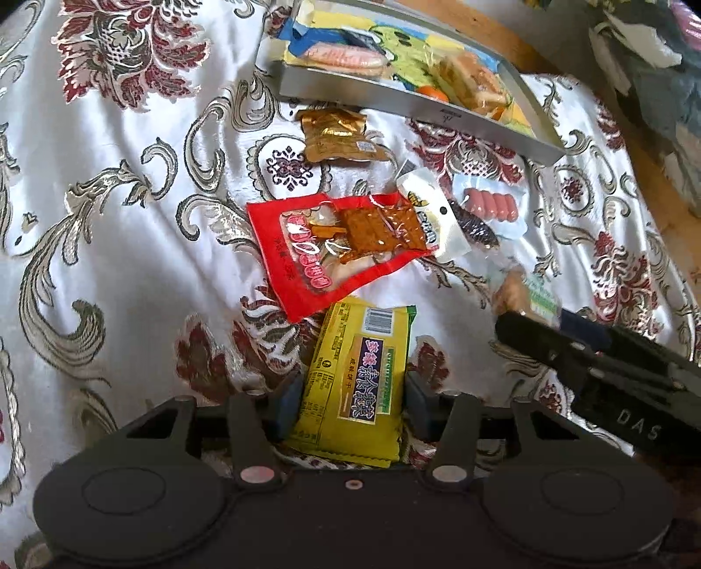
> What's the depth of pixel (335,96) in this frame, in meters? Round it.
About 0.26 meters.
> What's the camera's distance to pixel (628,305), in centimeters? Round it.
About 28 centimeters.
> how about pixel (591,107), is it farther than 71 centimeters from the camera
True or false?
False.
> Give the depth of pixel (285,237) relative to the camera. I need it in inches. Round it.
About 8 inches.
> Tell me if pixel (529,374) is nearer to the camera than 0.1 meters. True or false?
False.
